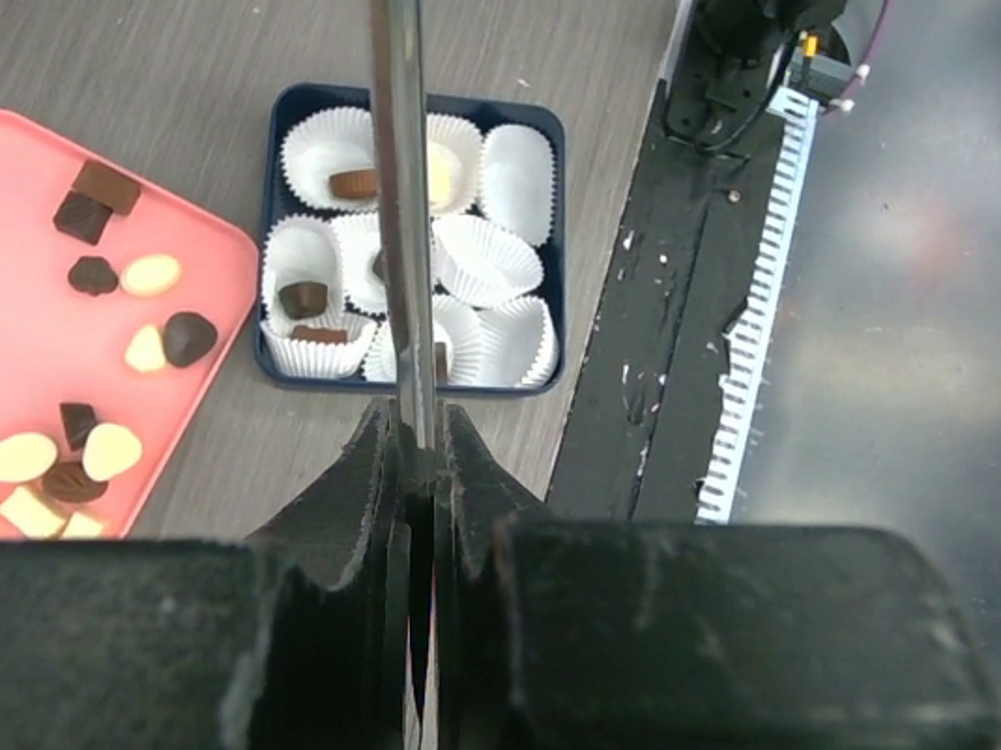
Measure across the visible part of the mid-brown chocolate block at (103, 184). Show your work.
Actual size ≈ 3.8 cm
Endpoints: (79, 172), (135, 202)
Size in pixels = sqrt((135 - 79)^2 + (202 - 172)^2) = 64 px
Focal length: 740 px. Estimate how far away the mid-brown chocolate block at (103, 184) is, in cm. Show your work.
Depth = focal length * actual size / size in pixels = 740 * 3.8 / 64 = 43.9 cm
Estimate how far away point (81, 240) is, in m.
0.458
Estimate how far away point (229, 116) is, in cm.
49.3
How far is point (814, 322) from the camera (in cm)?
53.3
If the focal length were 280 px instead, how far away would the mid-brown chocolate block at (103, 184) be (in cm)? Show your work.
Depth = focal length * actual size / size in pixels = 280 * 3.8 / 64 = 16.6 cm
